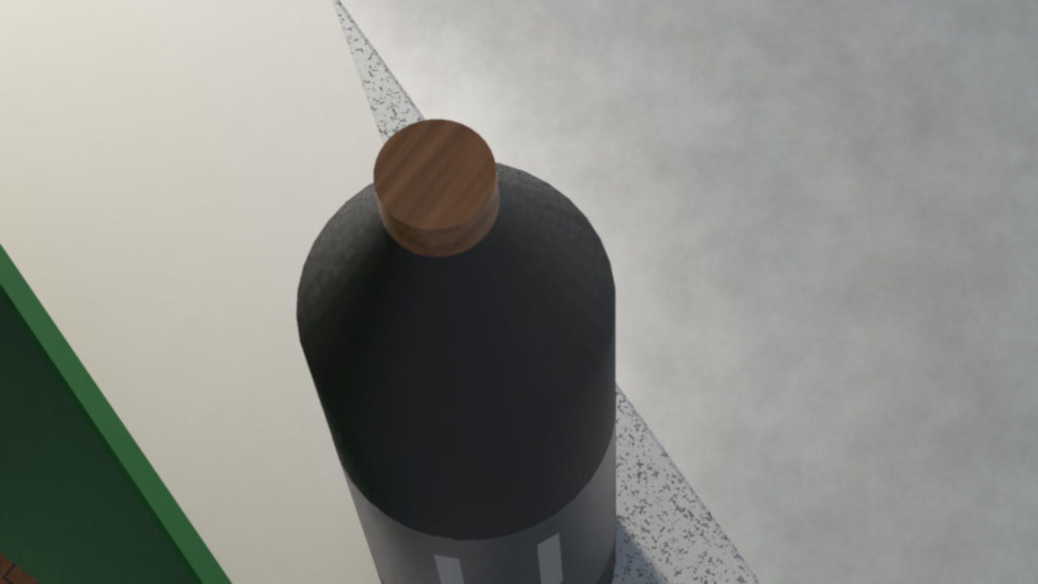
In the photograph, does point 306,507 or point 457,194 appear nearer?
point 457,194

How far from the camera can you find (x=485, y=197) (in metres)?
0.546

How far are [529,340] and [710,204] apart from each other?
126.2cm

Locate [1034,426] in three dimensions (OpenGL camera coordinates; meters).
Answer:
(0.399, -0.104, -1.751)

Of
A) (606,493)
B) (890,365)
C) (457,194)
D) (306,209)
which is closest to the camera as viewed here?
(457,194)

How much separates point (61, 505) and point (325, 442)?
0.100 m

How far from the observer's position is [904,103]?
186.8 centimetres

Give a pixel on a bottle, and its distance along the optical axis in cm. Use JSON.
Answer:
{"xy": [467, 367], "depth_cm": 58.5}

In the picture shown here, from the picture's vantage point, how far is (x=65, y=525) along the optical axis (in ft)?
2.759

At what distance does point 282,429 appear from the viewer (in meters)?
0.856

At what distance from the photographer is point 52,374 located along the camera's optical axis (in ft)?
2.840

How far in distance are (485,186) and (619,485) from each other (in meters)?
0.314

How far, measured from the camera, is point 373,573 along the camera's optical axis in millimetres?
832

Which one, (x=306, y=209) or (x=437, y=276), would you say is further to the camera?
(x=306, y=209)

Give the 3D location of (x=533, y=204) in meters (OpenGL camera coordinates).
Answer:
(0.004, 0.023, -0.594)

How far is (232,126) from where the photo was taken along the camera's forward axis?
2.983 feet

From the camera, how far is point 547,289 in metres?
0.588

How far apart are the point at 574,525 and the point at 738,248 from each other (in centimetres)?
113.6
